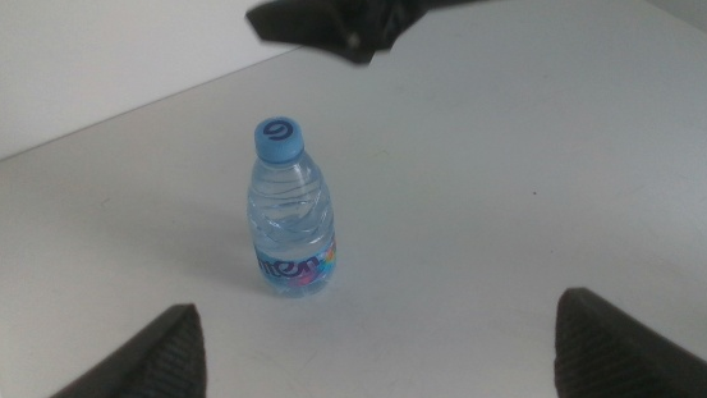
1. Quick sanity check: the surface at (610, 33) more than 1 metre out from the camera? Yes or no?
No
